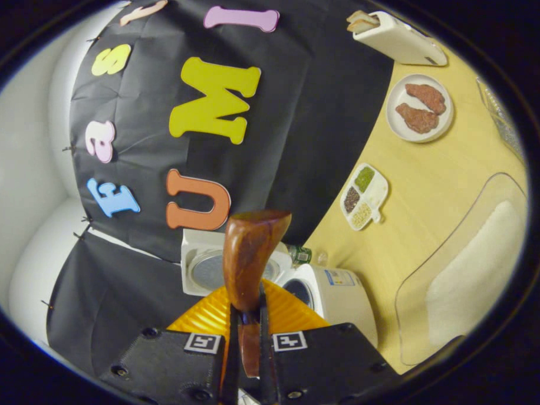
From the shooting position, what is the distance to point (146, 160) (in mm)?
654

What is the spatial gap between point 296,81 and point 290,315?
0.759 metres

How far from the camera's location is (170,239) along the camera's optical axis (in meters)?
0.827

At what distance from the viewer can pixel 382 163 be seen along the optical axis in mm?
430

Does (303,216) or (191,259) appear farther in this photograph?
(303,216)

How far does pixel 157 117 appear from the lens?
58.4 centimetres

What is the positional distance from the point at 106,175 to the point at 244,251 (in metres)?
0.981

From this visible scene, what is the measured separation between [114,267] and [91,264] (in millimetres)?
235

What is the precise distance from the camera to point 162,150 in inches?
25.54

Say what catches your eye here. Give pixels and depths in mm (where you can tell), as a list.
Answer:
- divided dish (364,196): 475 mm
- open cooker (335,296): 274 mm
- wooden table (430,184)
- toaster (397,37)
- spoon (250,261): 86 mm

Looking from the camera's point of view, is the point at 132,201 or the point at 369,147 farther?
the point at 132,201

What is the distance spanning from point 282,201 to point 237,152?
11.08 inches

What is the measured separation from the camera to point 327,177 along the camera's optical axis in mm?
746

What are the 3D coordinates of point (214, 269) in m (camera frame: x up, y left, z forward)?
(-0.165, 0.116, 0.374)

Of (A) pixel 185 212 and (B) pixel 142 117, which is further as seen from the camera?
(A) pixel 185 212

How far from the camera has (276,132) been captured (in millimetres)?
672

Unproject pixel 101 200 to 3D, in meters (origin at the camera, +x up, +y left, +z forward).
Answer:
(0.020, 0.889, 0.713)

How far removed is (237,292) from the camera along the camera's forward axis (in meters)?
0.091
